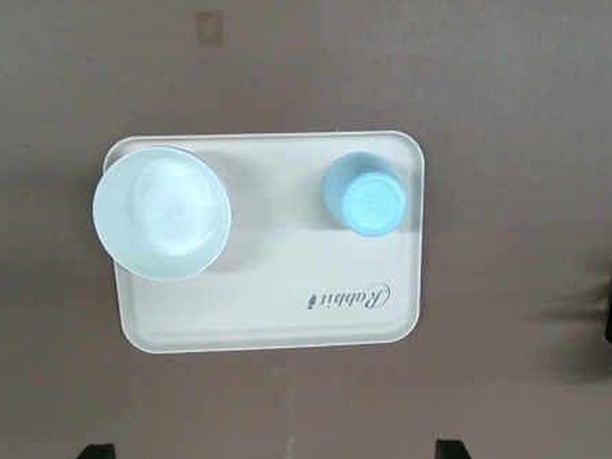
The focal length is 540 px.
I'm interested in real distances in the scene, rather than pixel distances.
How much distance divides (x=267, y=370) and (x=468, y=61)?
374 mm

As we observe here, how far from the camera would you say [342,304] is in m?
0.562

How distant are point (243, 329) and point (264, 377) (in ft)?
0.202

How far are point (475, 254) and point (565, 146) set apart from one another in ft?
0.460

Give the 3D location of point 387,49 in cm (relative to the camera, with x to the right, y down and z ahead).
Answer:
(7.7, -16.9, 50.8)

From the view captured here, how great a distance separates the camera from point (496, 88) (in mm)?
522

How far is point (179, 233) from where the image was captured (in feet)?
1.700

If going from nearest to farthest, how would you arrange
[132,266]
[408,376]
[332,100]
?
[132,266], [332,100], [408,376]

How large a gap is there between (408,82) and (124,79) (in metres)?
0.266

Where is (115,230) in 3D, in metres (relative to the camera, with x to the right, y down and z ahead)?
(-0.171, 0.002, 0.485)

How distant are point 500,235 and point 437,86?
0.544ft

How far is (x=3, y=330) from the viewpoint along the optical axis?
1.798ft

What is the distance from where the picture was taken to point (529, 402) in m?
0.604

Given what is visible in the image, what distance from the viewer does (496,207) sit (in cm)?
54.9

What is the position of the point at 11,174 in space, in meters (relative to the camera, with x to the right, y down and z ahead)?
(-0.280, -0.052, 0.514)

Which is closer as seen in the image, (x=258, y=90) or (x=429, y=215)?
(x=258, y=90)

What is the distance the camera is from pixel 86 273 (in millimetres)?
540

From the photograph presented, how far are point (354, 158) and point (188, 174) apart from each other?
15.5cm

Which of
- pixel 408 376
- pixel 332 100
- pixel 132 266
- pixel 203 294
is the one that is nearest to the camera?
pixel 132 266

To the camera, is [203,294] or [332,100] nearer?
[332,100]

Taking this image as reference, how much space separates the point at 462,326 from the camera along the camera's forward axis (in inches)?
22.73

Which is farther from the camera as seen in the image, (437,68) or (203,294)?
(203,294)

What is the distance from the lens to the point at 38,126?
0.505 meters
